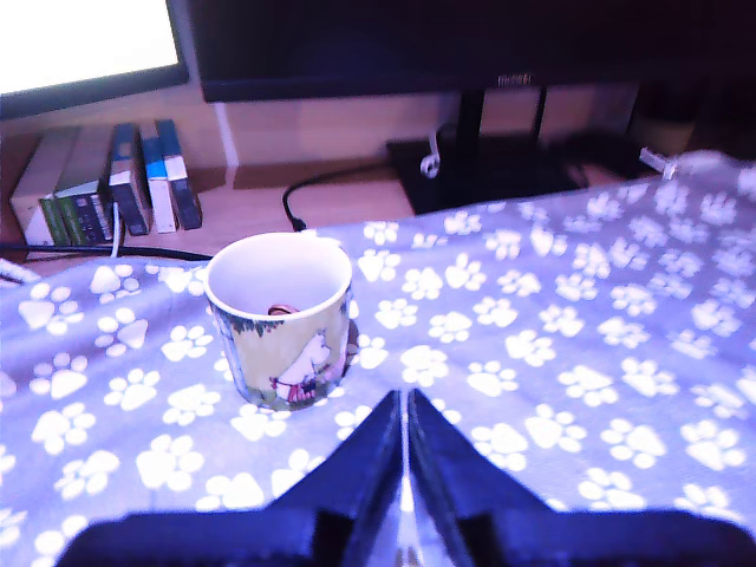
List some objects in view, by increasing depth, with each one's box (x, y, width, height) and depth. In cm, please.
small brown object: [268, 304, 31, 11], 34.9 cm
white moomin mug: [206, 233, 146, 177], 35.5 cm
paw print blanket: [0, 155, 756, 412], 37.3 cm
black computer monitor: [0, 0, 188, 119], 37.7 cm
black computer monitor: [189, 0, 567, 213], 42.6 cm
book: [11, 126, 67, 120], 43.0 cm
book: [54, 125, 59, 120], 43.5 cm
black cable: [0, 243, 211, 18], 45.2 cm
book: [109, 123, 42, 113], 45.3 cm
book: [139, 120, 38, 113], 45.6 cm
book: [156, 119, 46, 110], 47.9 cm
black cable: [282, 162, 109, 70], 49.4 cm
book: [0, 132, 41, 131], 49.6 cm
white cable: [419, 130, 22, 48], 56.4 cm
white cable: [214, 103, 26, 84], 59.1 cm

